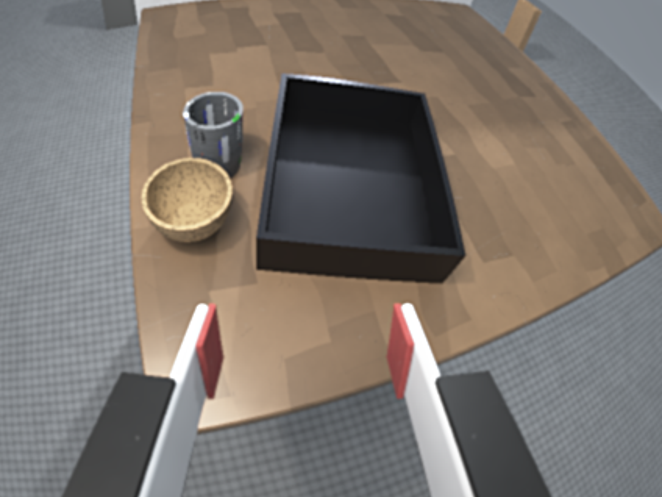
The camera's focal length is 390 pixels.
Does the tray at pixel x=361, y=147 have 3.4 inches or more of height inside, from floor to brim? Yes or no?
No
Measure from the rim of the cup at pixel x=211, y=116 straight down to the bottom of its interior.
2.7 inches
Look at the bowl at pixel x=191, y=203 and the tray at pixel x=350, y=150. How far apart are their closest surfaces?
1.1 inches
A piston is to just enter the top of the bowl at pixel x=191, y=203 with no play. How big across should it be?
2.9 inches
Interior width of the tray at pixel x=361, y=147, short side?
6.3 inches
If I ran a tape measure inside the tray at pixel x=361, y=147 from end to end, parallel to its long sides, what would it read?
8.4 inches
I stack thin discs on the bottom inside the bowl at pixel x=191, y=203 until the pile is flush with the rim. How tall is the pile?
1.6 inches
